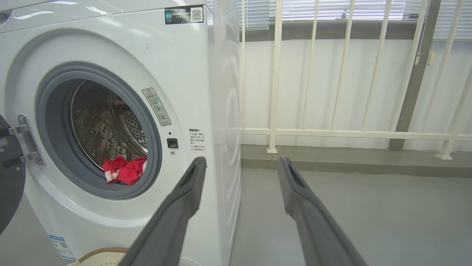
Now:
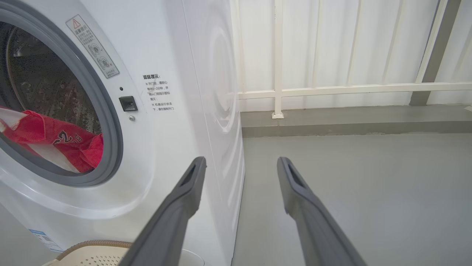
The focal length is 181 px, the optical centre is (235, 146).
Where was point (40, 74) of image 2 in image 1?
[86, 105]
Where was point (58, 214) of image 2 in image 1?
[86, 222]
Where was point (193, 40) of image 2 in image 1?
[220, 106]
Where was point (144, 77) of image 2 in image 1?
[190, 129]
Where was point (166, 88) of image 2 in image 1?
[203, 137]
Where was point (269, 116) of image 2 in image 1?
[264, 150]
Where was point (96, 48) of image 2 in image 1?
[158, 108]
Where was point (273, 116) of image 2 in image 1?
[267, 150]
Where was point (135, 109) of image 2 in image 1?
[176, 147]
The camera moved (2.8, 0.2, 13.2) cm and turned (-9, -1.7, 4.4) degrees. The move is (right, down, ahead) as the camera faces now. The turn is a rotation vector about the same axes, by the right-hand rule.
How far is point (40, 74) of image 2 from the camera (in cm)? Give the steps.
In image 1: (86, 105)
Lens distortion: too large to triangulate
Estimated depth ≈ 47.7 cm
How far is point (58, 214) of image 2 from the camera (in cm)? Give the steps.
In image 1: (86, 222)
Lens distortion: too large to triangulate
Estimated depth ≈ 41.7 cm
